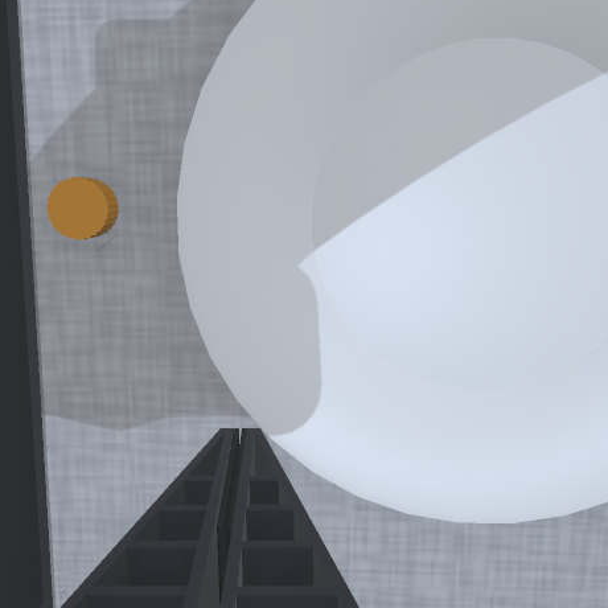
Query: If the gripper were to line up with the cap, would it shift left or right? Format: JSON
Result: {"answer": "left"}
Query: Say how the jaws should travel, in their own frame, to arrive at the plate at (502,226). Answer in centimeters. Format: JSON Use signs: + is right and up and forward.
Result: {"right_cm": 8.4, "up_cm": 4.8, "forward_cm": 7.6}
Query: Alignment to the spot at (40,202), two components please: lateral and vertical. Answer in centimeters. Format: JSON Positive means right and up.
Result: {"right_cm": -7.5, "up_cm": 5.6}
Query: The cap relative to the end effector axis, up/down, as seen from the wrist camera, in centimeters? Format: JSON Use signs: + is up.
Result: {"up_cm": 5.4}
Query: How deep is the cap relative to the fingertips, in the gripper's pointing direction, in centimeters? Format: JSON
Result: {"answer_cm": 7.0}
